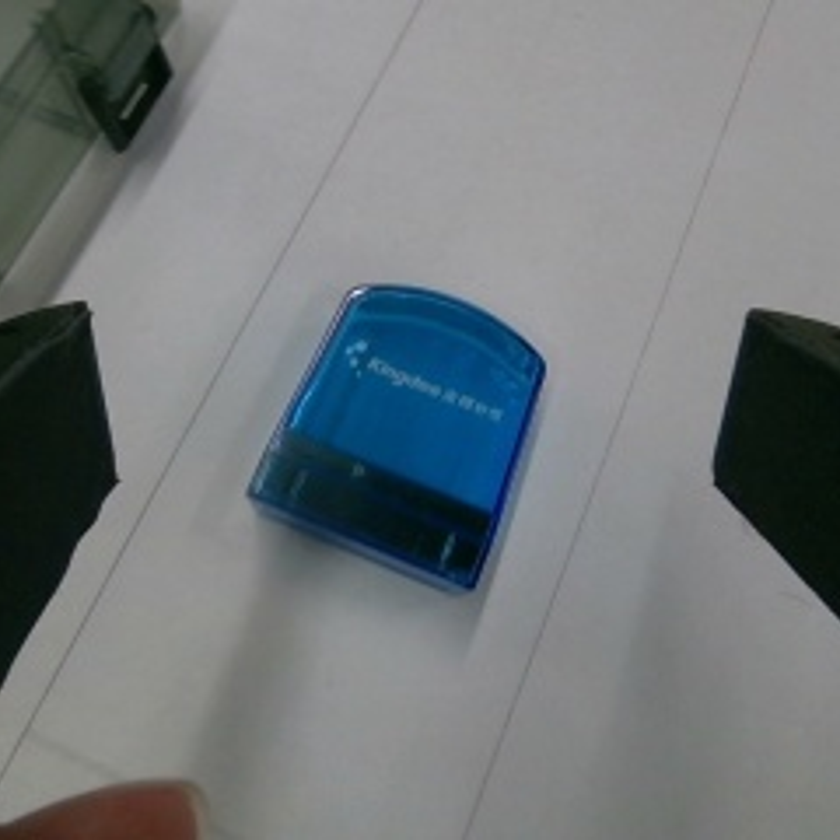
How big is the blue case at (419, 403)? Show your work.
Physical size ≈ 5.9 cm
Edges: (357, 548), (462, 303)
Size in pixels = √((462 - 357)² + (548 - 303)²) = 267 px
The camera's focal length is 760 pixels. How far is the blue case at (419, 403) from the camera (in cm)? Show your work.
Depth = focal length · physical size / size in pixels = 760 · 5.9 / 267 = 16.8 cm
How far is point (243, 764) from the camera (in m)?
0.161
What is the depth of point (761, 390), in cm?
9.1
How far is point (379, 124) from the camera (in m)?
0.205
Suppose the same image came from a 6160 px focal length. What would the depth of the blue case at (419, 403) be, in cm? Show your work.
Depth = focal length · physical size / size in pixels = 6160 · 5.9 / 267 = 136.1 cm
